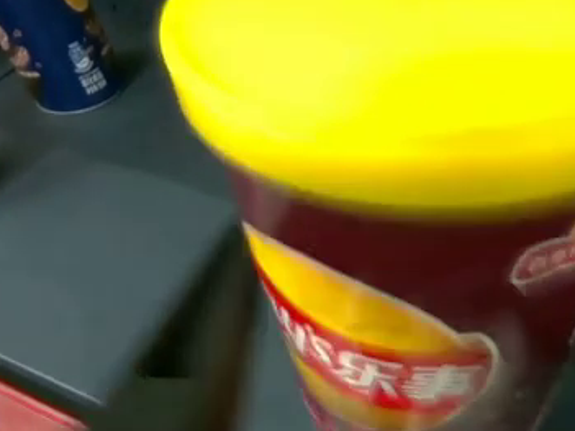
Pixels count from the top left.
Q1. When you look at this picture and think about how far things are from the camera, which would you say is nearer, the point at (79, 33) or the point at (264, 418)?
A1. The point at (264, 418)

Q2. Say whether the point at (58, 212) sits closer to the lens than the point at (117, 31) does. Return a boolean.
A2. True

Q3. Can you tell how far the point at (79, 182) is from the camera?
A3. 37.1 cm

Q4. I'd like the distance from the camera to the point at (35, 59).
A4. 38.4 cm

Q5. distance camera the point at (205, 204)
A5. 34.6 cm

